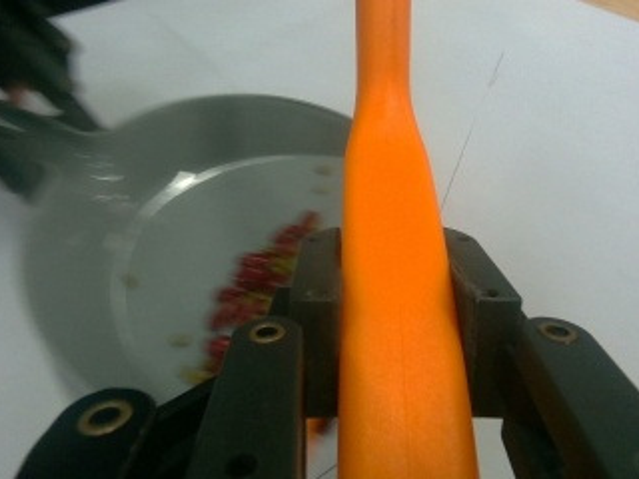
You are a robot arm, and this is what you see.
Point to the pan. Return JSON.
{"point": [126, 248]}
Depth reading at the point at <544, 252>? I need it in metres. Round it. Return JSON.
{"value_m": 0.21}
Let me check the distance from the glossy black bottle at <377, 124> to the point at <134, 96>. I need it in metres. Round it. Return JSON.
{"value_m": null}
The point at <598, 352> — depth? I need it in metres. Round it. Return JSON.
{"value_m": 0.06}
